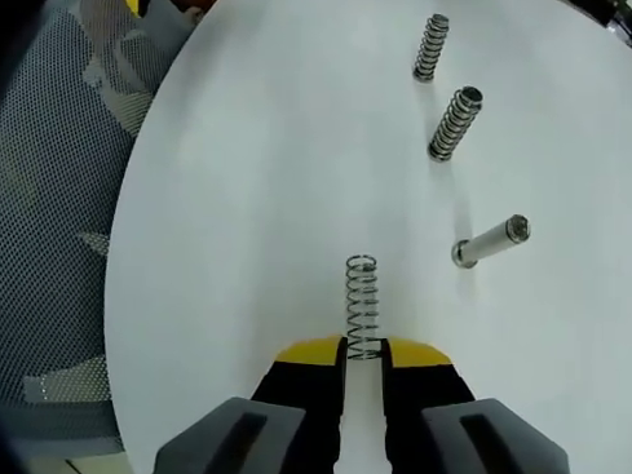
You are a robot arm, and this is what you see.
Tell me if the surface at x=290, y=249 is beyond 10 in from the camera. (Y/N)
N.

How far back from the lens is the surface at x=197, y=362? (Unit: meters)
0.142 m, roughly.

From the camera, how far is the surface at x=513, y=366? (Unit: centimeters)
12.1 cm.

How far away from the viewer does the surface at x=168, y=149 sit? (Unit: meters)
0.182 m, roughly.

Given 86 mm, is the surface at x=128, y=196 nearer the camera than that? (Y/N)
N.

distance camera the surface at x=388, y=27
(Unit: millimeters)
Somewhere near 196 mm.

